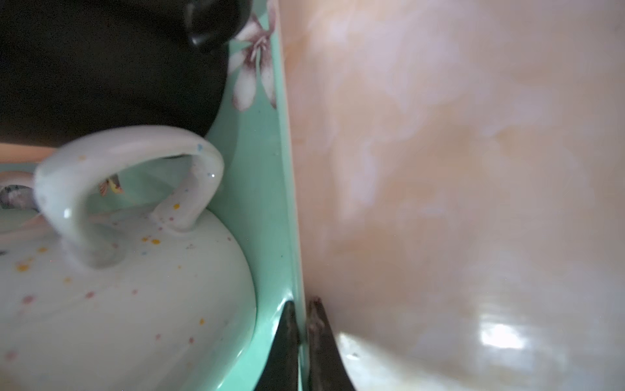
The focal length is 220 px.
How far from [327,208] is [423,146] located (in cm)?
3.9

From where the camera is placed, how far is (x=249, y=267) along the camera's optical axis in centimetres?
10.4

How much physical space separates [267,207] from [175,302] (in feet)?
0.148

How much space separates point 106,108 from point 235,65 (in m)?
0.048

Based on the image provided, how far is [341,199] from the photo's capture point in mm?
84

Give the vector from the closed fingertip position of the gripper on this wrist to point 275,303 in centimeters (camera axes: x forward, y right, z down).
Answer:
(0.6, -1.4, -0.1)

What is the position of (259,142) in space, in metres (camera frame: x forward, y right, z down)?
(0.094, -0.019, -0.018)

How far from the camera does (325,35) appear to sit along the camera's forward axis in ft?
0.260

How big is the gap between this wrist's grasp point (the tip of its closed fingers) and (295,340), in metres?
0.024

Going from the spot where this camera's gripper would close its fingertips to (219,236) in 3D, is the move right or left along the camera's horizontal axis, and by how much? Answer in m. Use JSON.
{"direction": "left", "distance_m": 0.039}

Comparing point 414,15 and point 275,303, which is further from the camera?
point 275,303

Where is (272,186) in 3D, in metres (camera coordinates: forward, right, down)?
(0.094, -0.014, -0.001)

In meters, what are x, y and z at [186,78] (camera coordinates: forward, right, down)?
(0.081, -0.043, -0.038)

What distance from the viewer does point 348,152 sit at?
8.1 centimetres

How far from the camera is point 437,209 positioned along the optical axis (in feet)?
0.233

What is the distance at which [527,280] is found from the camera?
63mm

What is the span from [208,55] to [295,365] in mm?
102

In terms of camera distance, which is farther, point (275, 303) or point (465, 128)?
point (275, 303)

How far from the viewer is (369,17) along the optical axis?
7.3 cm

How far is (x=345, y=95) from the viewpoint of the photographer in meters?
0.079

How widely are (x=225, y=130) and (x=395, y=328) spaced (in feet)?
0.338

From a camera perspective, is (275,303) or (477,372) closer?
(477,372)

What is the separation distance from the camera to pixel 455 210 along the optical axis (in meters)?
0.069

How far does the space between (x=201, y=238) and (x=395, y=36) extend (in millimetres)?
100

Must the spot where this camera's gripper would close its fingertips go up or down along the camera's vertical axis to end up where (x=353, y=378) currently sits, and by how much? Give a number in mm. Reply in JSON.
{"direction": "down", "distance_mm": 23}
